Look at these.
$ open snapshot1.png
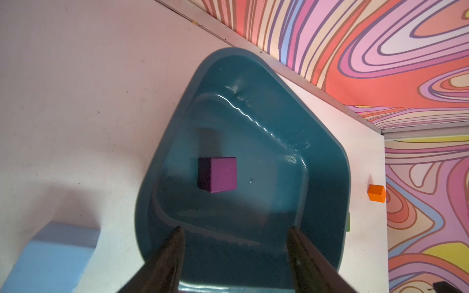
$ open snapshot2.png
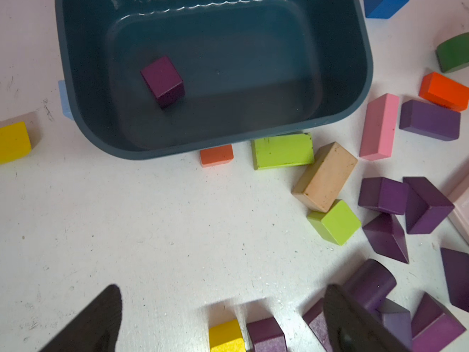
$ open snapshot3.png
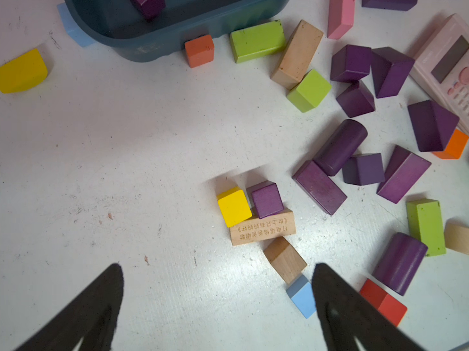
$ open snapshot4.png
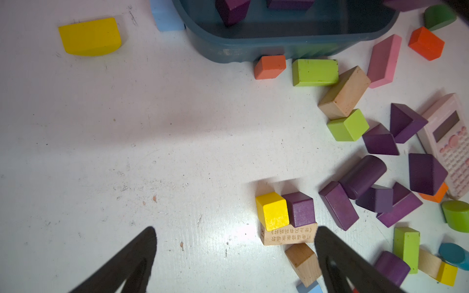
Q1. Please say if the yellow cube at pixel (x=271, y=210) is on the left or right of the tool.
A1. Right

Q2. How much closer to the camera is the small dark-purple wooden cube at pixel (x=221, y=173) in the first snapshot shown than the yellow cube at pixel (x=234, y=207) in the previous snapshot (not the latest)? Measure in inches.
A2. 2.8 inches

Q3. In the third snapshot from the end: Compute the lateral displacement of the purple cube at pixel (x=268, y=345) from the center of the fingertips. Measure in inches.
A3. Right by 1.5 inches

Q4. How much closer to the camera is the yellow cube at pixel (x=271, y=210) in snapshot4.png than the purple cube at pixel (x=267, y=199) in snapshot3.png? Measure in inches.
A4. 1.5 inches

